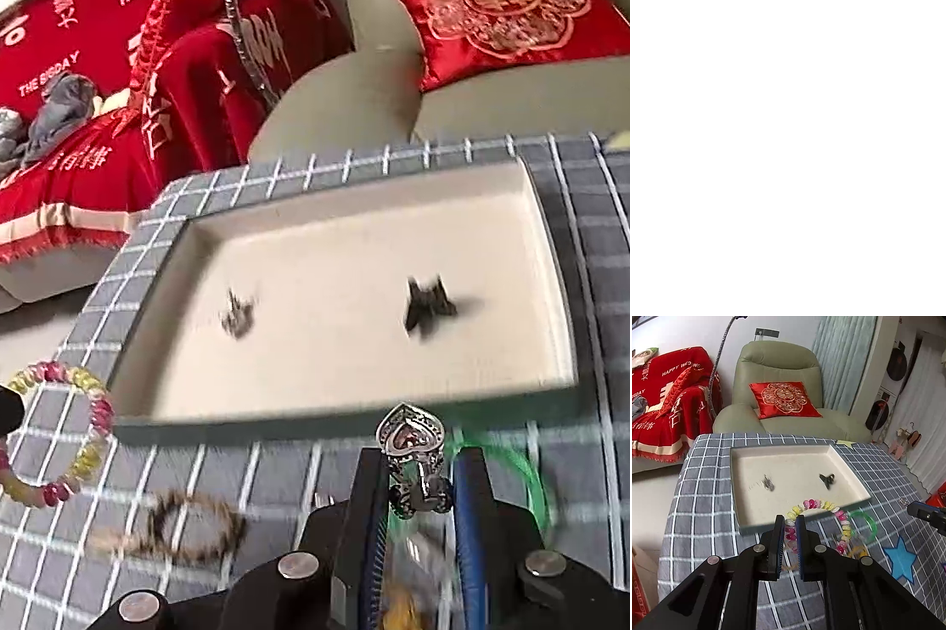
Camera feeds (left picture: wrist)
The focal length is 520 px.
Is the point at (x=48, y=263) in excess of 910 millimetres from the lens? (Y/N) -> Y.
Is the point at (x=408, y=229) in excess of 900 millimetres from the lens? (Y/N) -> N.
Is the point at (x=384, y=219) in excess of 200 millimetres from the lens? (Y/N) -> Y.
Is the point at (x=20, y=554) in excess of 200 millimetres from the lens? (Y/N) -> Y.
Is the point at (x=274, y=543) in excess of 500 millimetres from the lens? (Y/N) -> N.
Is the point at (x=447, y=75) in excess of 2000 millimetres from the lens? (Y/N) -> N.
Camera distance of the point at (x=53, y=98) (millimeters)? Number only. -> 1397
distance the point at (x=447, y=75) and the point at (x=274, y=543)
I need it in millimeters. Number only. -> 797
